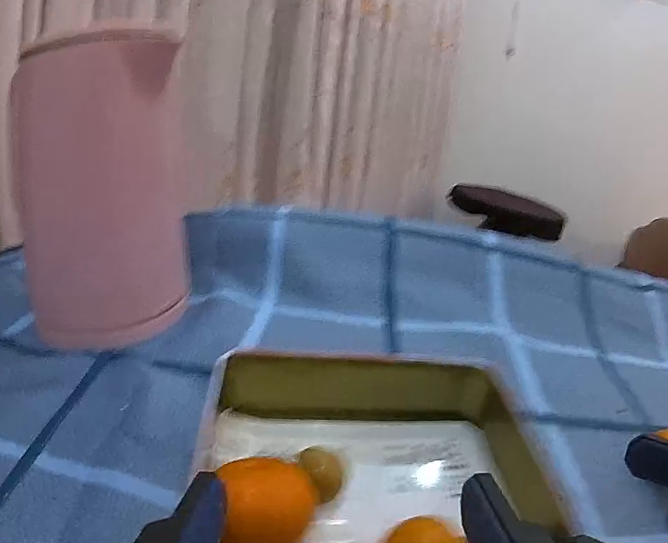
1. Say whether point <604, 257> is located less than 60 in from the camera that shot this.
No.
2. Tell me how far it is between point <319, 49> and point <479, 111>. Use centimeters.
142.7 cm.
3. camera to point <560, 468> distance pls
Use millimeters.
219 mm.
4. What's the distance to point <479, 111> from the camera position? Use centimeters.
244.6 cm.
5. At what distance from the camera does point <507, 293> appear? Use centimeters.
39.6 cm.
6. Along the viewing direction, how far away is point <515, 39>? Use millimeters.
2201 mm.
